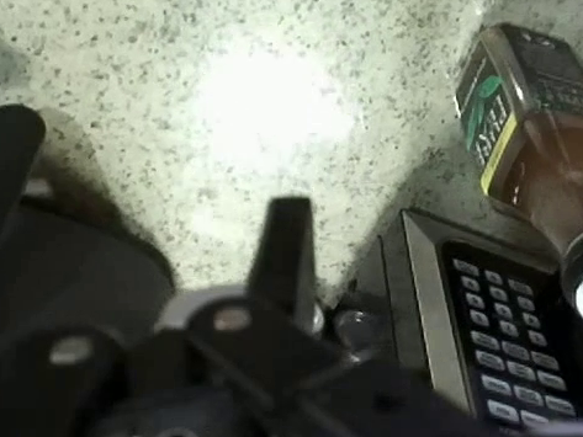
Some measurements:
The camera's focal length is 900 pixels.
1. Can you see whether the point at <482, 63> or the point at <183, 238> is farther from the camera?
the point at <183, 238>
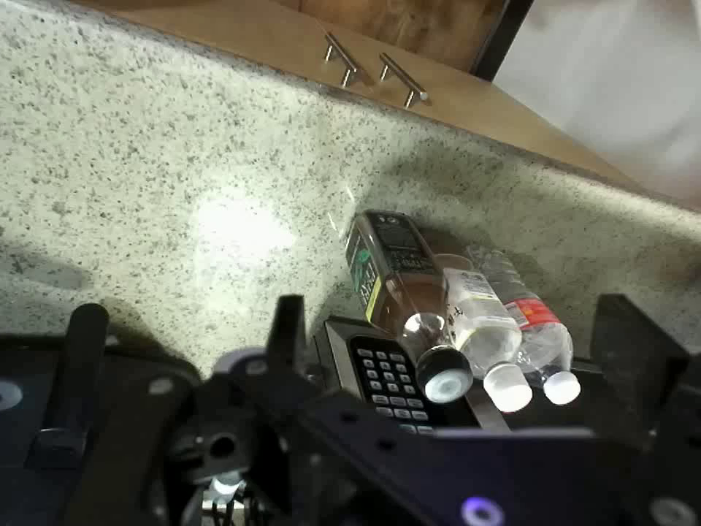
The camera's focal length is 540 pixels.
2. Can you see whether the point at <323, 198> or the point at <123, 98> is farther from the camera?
the point at <323, 198>
